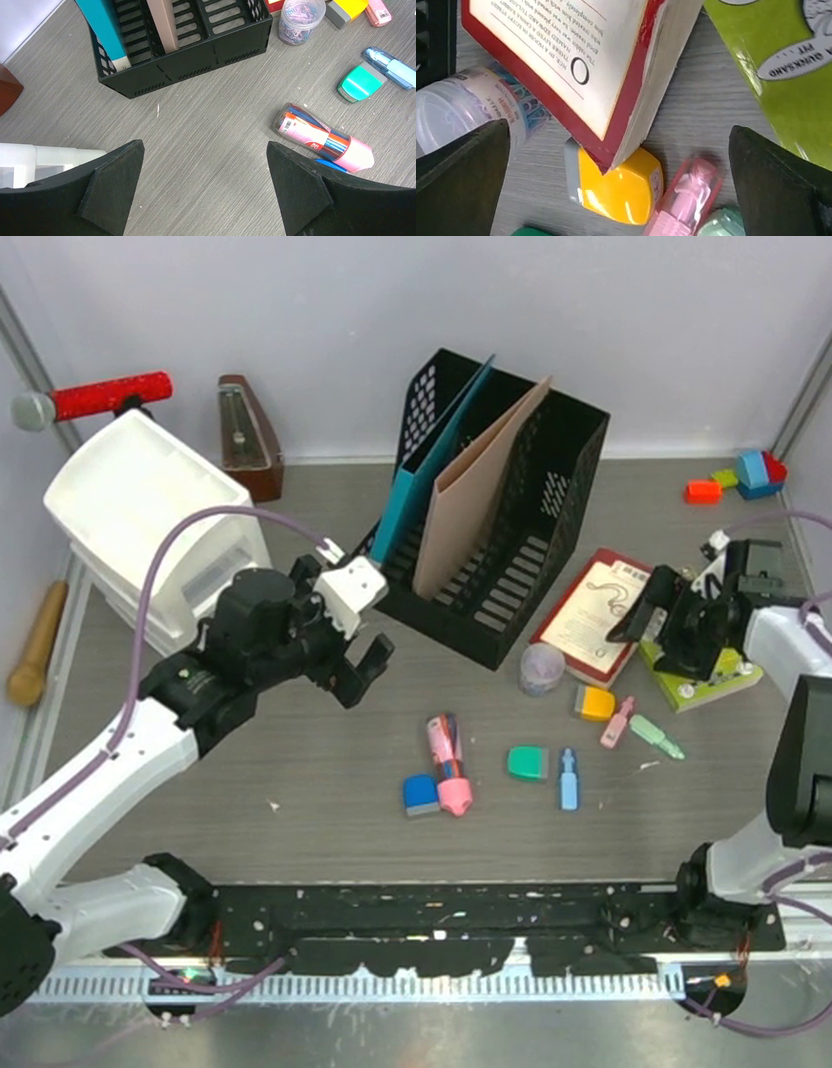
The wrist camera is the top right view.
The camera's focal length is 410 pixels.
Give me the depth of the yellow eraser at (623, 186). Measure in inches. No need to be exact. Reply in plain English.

The camera is separated from the yellow eraser at (623, 186) by 8 inches.

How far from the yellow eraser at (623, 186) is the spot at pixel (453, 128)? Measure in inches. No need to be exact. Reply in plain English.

The real-world distance between the spot at pixel (453, 128) and the yellow eraser at (623, 186) is approximately 4 inches.

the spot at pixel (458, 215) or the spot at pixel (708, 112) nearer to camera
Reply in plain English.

Weighing the spot at pixel (458, 215) against the spot at pixel (708, 112) for camera distance, the nearer is the spot at pixel (458, 215).

